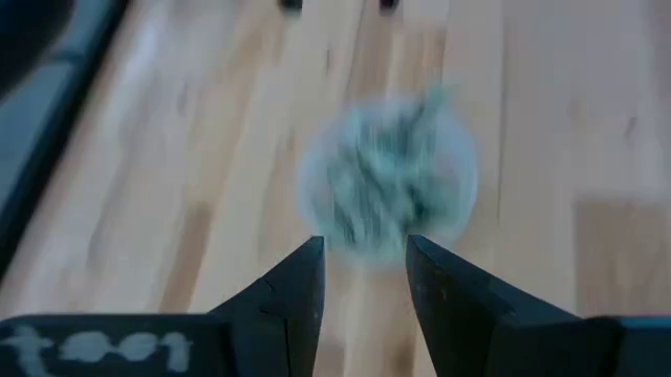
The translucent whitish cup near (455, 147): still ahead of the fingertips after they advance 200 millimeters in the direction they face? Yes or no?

no

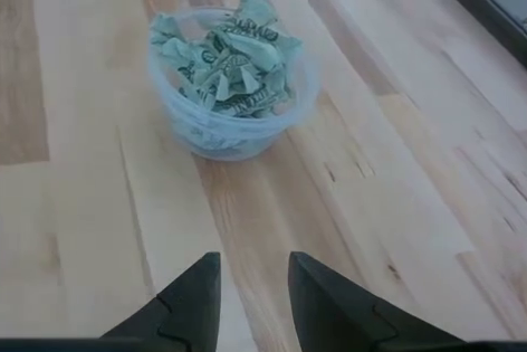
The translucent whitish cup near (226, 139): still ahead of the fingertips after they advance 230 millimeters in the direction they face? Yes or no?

no

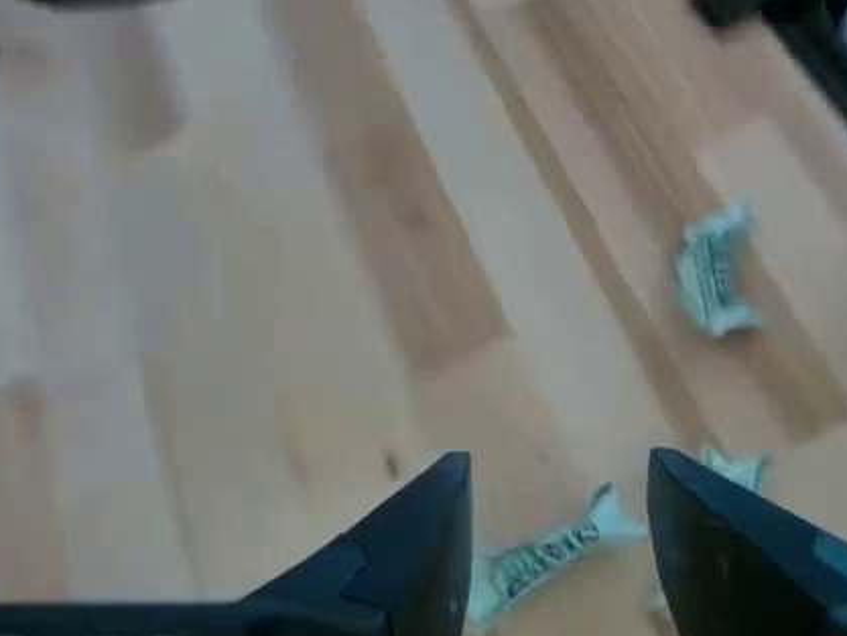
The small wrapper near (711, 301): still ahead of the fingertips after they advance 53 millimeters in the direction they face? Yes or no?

yes

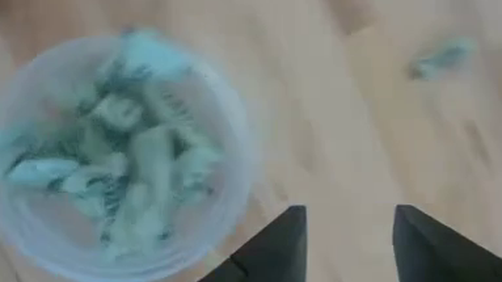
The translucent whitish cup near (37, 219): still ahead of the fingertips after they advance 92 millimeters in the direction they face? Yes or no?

no

